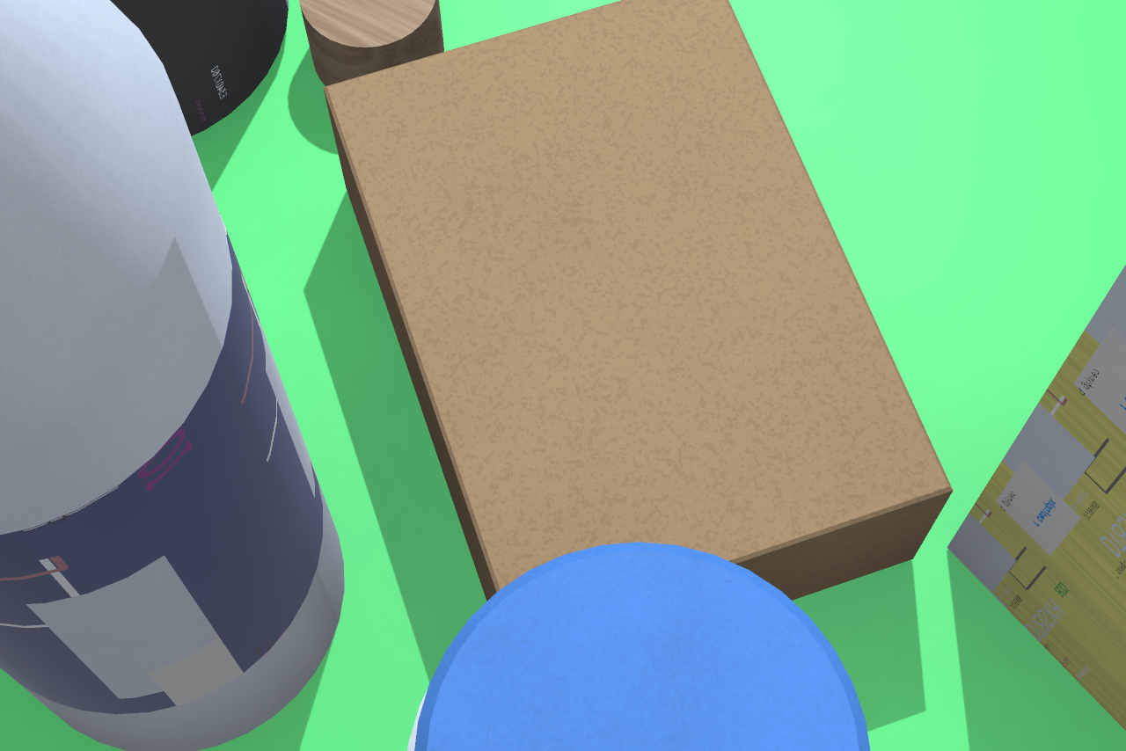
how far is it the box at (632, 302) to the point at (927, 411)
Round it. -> 9 cm
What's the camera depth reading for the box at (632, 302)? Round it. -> 38 cm
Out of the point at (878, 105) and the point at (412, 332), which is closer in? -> The point at (412, 332)
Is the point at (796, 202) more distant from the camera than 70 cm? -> No
